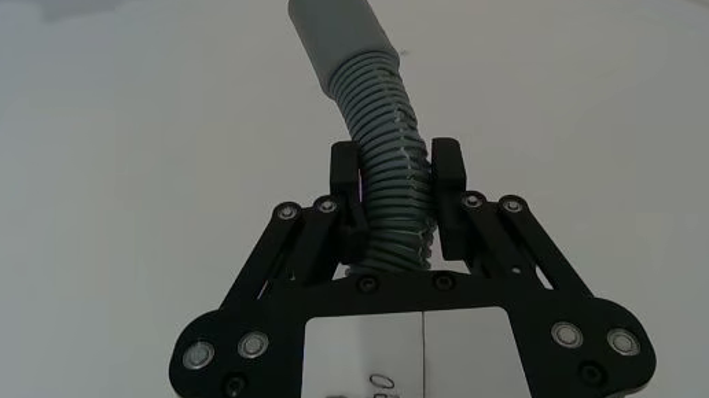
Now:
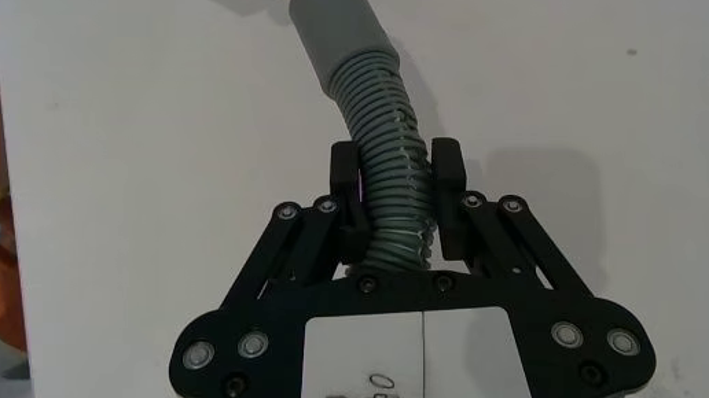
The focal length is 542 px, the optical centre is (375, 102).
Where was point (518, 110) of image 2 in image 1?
[279, 141]
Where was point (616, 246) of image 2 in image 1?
hidden
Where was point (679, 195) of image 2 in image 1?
hidden
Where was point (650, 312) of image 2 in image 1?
hidden
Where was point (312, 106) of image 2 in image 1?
[73, 192]
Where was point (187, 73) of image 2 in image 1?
out of view
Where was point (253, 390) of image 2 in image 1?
on the gripper
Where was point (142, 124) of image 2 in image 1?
out of view
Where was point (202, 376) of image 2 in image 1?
on the gripper
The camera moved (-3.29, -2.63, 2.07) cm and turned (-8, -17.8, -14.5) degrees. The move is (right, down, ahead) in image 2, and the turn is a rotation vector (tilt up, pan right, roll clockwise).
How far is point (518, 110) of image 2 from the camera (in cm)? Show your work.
In image 1: (279, 141)
Lens distortion: small
With the camera's turn undone = (279, 141) rotated by (8, 17.8, 14.5) degrees = (450, 62)
Shift in x = 450 - 518 = -68 px
Pixels from centre = 450 - 375 = 75 px
Depth = (focal length × move right - pixels from centre × move ahead) / shift = (542 × (-3.29) - 75 × 2.07) / (-68) = (-1783.18 - 155.25) / (-68) = -1938.43 / (-68) = 28.5 cm
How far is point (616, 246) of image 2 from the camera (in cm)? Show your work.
In image 1: hidden, so can't triangulate
Depth ≈ 23.3 cm
